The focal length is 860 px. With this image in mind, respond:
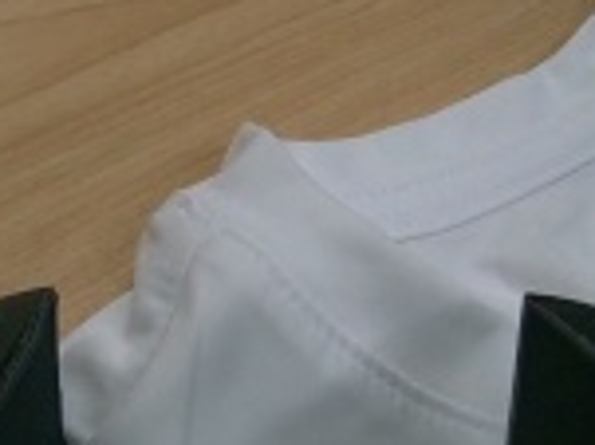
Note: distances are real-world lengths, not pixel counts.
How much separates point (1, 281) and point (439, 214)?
0.072 metres

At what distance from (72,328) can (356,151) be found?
64 mm

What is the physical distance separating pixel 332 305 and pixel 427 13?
0.309ft

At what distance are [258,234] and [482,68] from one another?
0.264 feet

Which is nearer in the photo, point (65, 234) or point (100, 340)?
point (100, 340)

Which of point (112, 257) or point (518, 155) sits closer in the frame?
point (112, 257)

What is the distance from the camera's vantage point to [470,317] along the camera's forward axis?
112 mm

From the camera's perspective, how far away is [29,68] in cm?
14.4

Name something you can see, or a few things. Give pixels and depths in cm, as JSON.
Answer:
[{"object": "collar", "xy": [565, 131], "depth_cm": 16.9}]

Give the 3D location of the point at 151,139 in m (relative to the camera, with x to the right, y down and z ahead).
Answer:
(-0.024, -0.013, 0.141)

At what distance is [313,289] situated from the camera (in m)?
0.109

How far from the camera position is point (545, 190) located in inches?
6.21

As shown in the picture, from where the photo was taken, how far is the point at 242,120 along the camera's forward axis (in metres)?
0.149

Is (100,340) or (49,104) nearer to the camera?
(100,340)

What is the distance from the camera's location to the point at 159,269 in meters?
0.120

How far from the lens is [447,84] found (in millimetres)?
170

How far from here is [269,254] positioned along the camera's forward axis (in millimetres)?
111

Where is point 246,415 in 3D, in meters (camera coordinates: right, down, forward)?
(-0.006, 0.022, 0.096)
